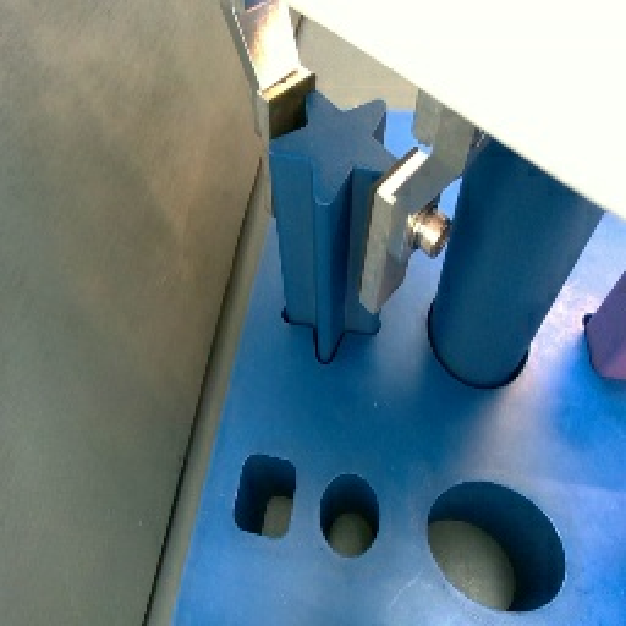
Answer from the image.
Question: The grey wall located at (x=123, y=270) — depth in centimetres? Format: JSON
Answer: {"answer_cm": 20.5}

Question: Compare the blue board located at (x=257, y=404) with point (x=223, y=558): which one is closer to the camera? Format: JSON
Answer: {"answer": "point (x=223, y=558)"}

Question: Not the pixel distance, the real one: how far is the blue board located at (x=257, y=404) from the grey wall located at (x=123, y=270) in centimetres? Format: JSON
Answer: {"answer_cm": 9.8}

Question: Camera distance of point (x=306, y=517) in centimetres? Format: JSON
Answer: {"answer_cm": 14.5}

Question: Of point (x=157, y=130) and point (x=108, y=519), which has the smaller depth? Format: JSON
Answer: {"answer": "point (x=108, y=519)"}

